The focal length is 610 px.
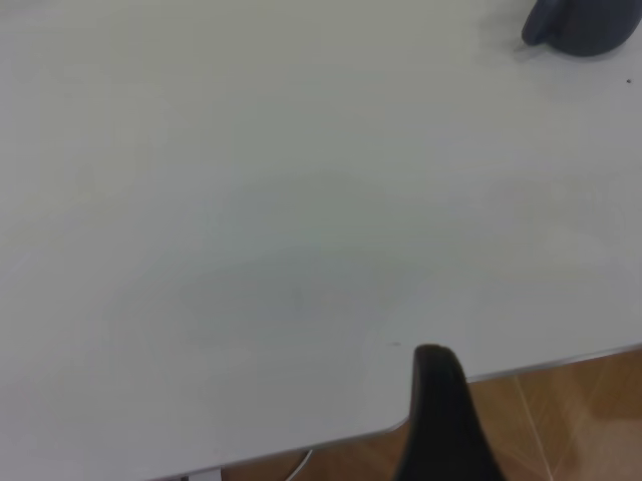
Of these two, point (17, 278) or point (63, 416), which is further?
point (17, 278)

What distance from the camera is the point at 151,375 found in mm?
483

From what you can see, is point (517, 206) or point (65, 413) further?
point (517, 206)

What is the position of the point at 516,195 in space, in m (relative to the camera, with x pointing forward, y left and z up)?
(0.545, -0.166, 0.046)

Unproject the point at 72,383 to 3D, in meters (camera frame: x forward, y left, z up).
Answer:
(0.481, 0.198, -0.105)

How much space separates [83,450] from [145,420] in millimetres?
48

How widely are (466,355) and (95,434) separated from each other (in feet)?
0.949

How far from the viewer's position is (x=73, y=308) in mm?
508

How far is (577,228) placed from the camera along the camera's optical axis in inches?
20.90

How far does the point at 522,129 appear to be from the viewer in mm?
575

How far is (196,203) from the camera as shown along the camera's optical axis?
1.797ft

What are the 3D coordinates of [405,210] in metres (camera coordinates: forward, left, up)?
(0.541, -0.069, 0.033)

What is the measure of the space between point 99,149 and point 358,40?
0.901 ft

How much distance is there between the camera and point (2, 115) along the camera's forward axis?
23.29 inches

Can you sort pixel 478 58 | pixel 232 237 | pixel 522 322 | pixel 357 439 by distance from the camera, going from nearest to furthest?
pixel 357 439 → pixel 522 322 → pixel 232 237 → pixel 478 58

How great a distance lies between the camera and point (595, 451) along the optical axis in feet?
4.580

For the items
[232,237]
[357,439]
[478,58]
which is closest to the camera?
[357,439]

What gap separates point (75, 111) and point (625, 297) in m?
0.519

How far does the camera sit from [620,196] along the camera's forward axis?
1.782ft

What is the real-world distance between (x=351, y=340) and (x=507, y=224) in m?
0.170

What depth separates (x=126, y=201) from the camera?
54.9 cm

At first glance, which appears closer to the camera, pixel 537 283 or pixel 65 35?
pixel 537 283

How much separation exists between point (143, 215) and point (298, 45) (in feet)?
0.770
